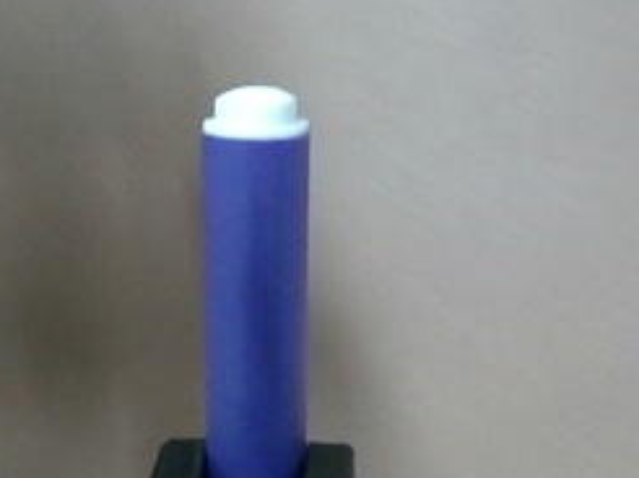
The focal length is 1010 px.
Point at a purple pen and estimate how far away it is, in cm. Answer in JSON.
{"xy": [253, 128], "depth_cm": 14.5}
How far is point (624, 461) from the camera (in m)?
0.226
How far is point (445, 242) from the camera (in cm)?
21.9
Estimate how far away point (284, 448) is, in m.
0.151
